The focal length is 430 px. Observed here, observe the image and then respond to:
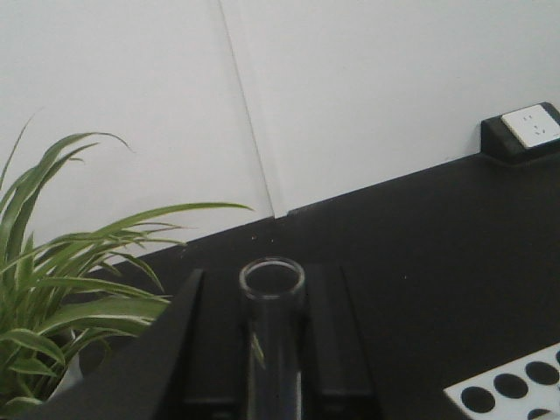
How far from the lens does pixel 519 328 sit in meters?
0.492

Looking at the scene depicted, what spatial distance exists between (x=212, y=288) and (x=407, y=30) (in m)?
0.764

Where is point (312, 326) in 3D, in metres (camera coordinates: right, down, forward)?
(0.008, 0.028, 0.089)

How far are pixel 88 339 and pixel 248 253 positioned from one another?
380mm

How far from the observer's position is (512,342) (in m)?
0.478

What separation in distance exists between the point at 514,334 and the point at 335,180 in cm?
42.5

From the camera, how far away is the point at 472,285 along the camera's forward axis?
1.855 feet

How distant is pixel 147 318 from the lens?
0.956 ft

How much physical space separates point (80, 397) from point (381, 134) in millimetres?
809

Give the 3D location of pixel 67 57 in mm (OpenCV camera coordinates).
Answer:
(-305, -203, 648)

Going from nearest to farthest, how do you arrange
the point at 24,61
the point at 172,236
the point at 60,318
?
the point at 60,318 → the point at 24,61 → the point at 172,236

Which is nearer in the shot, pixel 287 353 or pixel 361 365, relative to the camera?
pixel 361 365

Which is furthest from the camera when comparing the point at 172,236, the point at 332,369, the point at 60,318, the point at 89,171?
the point at 172,236

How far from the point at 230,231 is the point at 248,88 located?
26.9cm

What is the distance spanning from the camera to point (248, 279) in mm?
105

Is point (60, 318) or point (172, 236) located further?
point (172, 236)

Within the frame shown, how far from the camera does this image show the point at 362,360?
8.0 centimetres

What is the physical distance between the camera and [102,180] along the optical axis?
73.2 centimetres

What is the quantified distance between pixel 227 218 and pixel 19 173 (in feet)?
1.157

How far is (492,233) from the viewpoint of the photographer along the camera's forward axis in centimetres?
65.3

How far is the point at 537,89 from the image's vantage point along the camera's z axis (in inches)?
34.18

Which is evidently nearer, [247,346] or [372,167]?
[247,346]

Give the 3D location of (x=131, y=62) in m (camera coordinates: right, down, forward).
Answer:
(-0.217, -0.202, 0.671)
